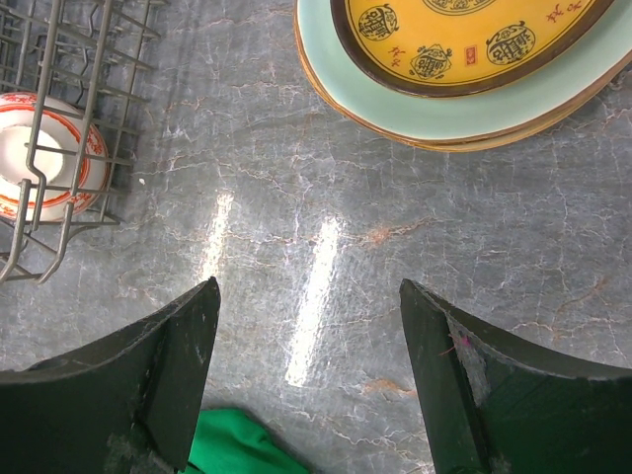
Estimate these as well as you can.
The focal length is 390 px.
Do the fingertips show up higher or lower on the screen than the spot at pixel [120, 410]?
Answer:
Higher.
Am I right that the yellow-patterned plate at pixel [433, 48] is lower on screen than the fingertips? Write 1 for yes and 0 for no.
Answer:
0.
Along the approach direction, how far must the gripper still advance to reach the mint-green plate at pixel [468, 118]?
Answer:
9.6 cm.
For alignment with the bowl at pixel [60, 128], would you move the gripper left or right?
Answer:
Left.
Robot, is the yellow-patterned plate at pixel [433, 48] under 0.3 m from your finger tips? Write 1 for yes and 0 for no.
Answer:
1
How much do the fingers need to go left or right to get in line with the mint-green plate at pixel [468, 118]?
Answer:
Right 8.3 cm.
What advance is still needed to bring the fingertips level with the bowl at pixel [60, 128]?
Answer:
19.9 cm.
